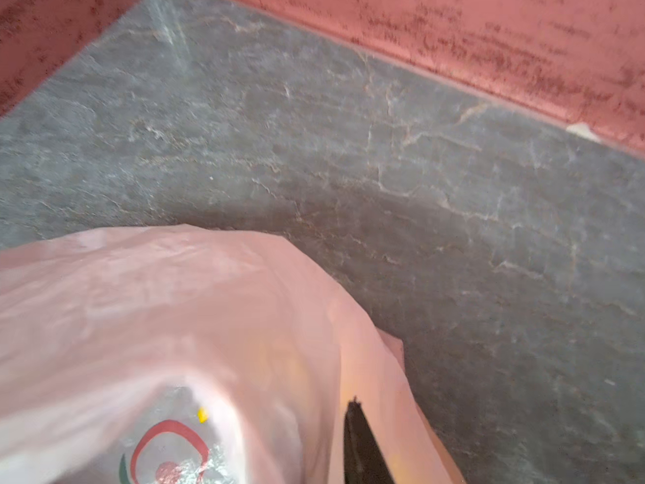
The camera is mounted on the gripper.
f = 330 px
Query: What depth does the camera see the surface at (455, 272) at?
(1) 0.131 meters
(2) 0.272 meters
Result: 2
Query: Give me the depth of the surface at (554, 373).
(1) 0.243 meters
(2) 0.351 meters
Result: 1
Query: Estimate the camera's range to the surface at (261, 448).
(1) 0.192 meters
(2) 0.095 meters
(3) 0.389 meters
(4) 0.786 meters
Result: 1
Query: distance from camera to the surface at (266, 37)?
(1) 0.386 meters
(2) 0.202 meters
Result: 1
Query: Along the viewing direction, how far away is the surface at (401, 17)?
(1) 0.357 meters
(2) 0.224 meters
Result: 1
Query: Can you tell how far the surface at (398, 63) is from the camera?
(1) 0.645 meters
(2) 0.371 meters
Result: 2
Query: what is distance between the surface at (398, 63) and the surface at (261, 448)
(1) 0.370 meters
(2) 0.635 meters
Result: 1
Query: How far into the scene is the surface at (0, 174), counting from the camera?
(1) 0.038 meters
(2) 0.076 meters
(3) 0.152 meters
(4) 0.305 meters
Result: 4
